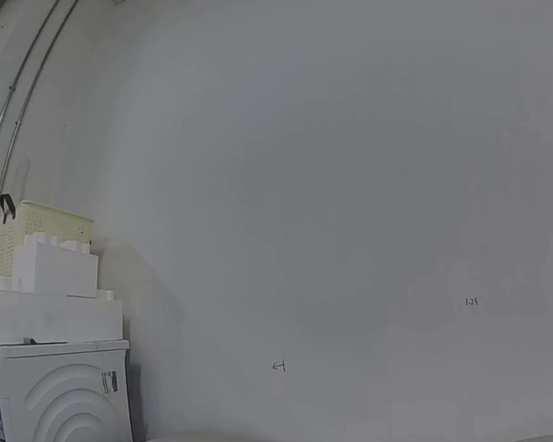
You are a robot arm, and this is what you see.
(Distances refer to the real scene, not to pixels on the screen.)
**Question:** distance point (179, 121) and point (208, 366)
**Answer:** 1.05 meters

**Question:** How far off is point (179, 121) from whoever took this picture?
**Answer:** 1.62 meters

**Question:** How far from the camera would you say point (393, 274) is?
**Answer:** 1.09 meters

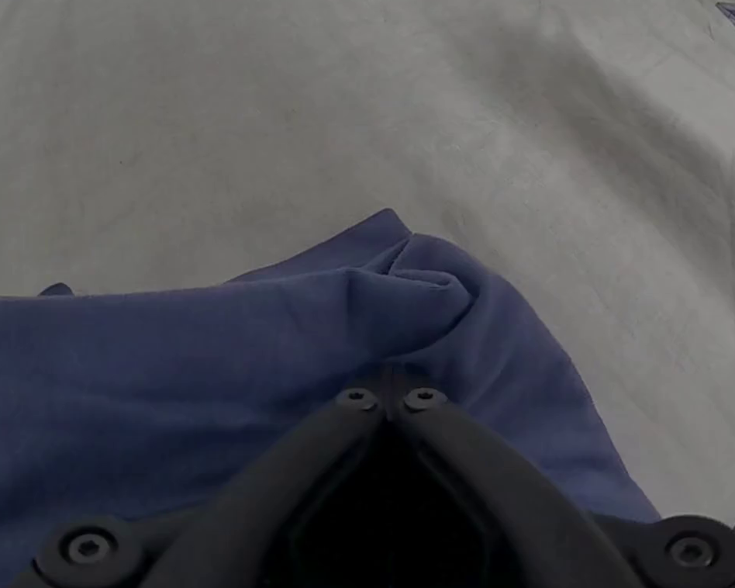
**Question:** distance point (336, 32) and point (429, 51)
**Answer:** 0.06 meters

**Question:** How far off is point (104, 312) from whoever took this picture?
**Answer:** 0.13 meters

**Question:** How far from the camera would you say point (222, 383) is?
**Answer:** 0.13 meters

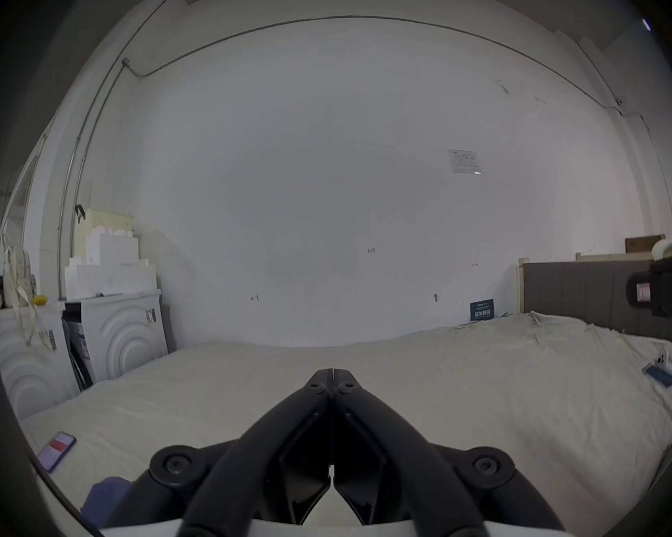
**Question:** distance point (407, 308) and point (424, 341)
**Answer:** 0.23 meters

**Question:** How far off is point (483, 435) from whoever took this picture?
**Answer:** 0.31 meters

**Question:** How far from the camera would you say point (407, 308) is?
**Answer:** 1.14 meters

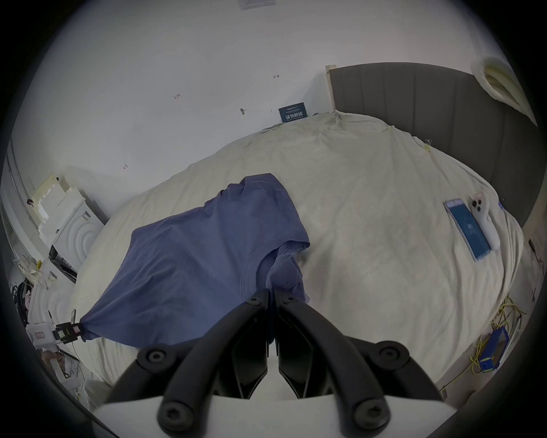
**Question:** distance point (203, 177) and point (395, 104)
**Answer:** 0.83 meters

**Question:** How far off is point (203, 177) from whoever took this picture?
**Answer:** 0.65 meters

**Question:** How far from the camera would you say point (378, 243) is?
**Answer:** 0.23 meters

